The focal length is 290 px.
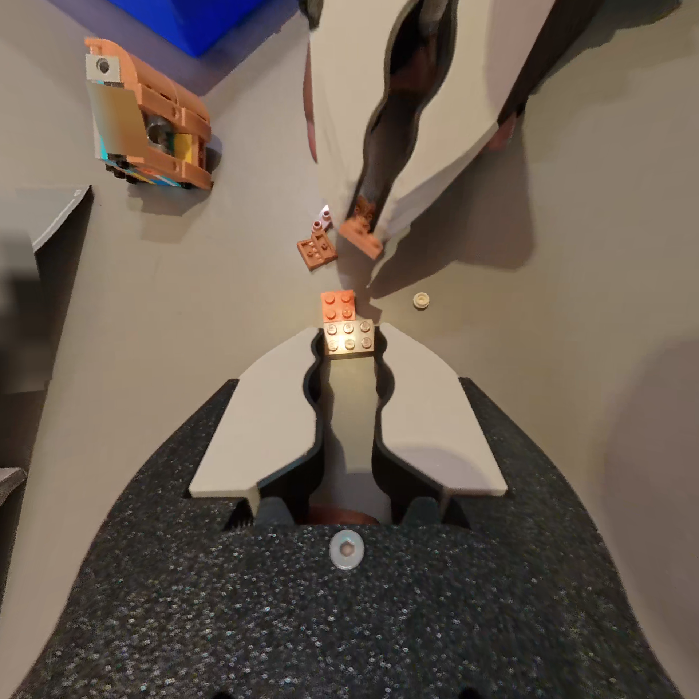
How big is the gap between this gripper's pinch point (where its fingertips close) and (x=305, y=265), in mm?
46

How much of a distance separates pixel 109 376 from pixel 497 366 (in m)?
0.194

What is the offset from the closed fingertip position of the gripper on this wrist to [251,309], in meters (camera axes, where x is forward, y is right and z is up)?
(0.010, -0.051, 0.012)

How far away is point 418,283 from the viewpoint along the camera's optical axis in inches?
6.08

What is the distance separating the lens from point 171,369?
5.85 inches

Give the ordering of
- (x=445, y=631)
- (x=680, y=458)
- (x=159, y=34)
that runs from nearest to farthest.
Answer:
1. (x=445, y=631)
2. (x=680, y=458)
3. (x=159, y=34)

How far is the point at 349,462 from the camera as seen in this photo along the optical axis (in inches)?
5.37

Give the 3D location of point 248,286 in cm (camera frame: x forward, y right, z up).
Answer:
(15.7, -5.4, 3.4)

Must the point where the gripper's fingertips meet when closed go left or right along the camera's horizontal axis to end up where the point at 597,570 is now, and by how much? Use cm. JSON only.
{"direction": "right", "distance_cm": 4.3}

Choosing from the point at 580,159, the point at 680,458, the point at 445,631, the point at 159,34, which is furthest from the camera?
the point at 159,34

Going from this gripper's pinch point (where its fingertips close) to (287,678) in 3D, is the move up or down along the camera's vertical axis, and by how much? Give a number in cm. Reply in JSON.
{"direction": "down", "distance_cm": 5.1}

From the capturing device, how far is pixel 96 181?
17.4 centimetres

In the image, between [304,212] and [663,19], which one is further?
[663,19]

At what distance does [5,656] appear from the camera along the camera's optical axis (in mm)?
123

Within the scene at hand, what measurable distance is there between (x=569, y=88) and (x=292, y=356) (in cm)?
23.3

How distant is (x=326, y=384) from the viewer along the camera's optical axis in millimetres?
145

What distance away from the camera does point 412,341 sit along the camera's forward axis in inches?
4.44

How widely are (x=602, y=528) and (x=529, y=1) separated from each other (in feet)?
0.630

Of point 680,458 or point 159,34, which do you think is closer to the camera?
point 680,458

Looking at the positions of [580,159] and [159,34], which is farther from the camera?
[159,34]

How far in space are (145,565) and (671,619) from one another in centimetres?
19.4

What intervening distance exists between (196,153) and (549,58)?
16.1 cm

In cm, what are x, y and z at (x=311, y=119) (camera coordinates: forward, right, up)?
(12.7, -1.6, 10.0)

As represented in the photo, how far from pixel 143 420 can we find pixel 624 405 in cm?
23.0

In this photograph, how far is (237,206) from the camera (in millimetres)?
168

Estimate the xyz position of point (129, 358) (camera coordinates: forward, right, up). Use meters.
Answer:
(0.150, -0.113, -0.004)

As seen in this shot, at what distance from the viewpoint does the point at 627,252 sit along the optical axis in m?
0.154
